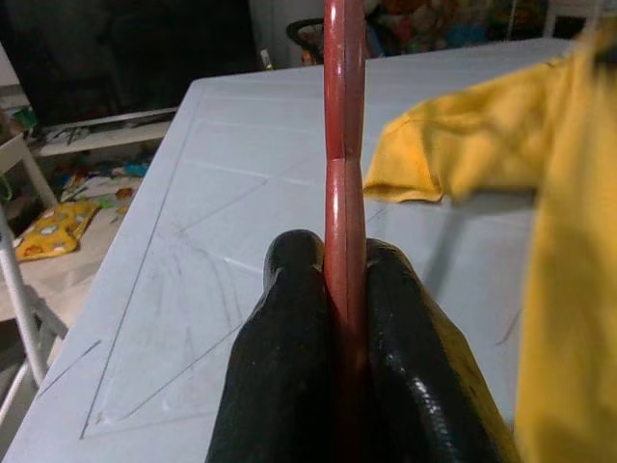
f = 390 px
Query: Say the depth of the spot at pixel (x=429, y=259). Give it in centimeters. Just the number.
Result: 23.7
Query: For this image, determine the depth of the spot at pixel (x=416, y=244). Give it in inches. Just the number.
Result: 9.9
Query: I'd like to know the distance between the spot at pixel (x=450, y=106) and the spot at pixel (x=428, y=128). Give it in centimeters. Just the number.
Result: 2.2
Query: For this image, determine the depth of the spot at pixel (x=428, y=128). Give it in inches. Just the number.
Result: 11.0
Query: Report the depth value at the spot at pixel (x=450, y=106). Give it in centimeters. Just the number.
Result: 27.8
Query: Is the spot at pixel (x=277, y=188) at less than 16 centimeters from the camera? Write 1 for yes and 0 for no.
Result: 0
